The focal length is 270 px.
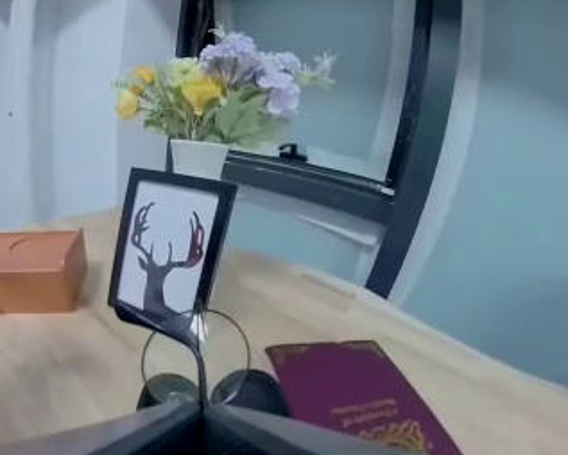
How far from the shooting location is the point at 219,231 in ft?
1.001

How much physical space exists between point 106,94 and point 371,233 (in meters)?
1.052

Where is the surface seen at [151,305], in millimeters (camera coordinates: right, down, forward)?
(-171, 100, 313)

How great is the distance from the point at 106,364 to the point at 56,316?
0.124 metres

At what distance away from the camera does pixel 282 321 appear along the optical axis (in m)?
0.401

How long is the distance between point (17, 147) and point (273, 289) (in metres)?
1.443

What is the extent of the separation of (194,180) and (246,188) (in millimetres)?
762

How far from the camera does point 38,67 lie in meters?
0.942

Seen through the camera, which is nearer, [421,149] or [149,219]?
[149,219]

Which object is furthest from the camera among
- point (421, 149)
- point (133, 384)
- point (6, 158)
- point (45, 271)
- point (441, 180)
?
point (6, 158)

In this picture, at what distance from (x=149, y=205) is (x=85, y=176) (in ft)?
3.251

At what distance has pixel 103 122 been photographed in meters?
0.875

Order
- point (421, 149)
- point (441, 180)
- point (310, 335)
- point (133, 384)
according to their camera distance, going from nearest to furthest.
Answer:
point (133, 384), point (310, 335), point (421, 149), point (441, 180)

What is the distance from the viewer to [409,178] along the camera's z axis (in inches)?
28.63

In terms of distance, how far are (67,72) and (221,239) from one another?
1.356m

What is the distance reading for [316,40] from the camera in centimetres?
91.7

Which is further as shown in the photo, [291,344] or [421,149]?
[421,149]

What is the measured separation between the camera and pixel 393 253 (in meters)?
0.774

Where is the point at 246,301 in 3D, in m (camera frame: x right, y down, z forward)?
(-0.059, 0.121, 0.430)

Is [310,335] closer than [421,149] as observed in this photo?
Yes

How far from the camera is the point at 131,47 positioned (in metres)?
0.796

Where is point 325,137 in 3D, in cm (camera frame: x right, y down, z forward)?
(15.4, -32.6, 100.3)

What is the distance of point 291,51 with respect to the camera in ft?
3.166
